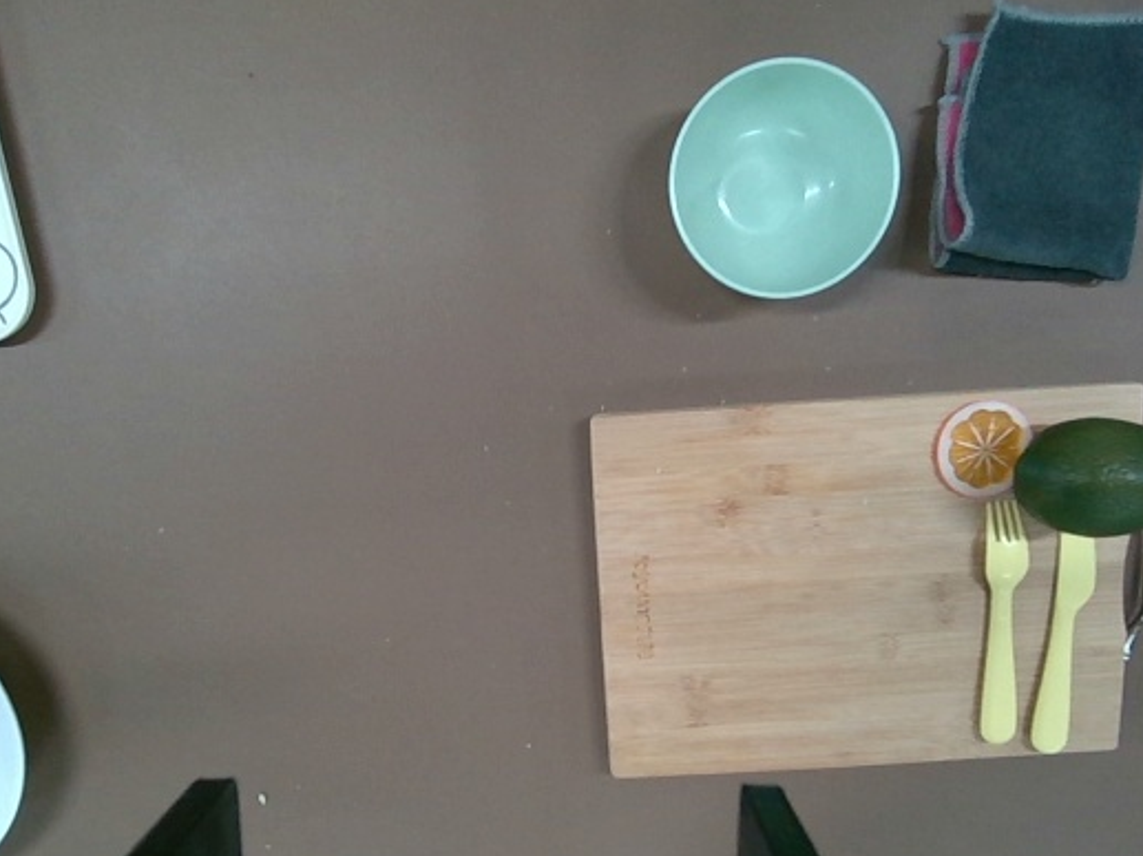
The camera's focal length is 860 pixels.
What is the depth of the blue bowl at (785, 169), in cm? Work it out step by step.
Physical size ≈ 11.9 cm
Opposite edges: (783, 58), (783, 297)
Size in the image = 297 − 58 = 239 px
Depth = focal length × physical size / size in the image = 860 × 11.9 / 239 = 42.8 cm
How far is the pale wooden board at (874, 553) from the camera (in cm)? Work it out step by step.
Physical size ≈ 23.3 cm
Opposite edges: (866, 401), (886, 761)
Size in the image = √((886 − 866)² + (761 − 401)²) = 361 px
Depth = focal length × physical size / size in the image = 860 × 23.3 / 361 = 55.5 cm
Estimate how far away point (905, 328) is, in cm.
50.6
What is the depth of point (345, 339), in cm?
51.6
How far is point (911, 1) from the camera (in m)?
0.470
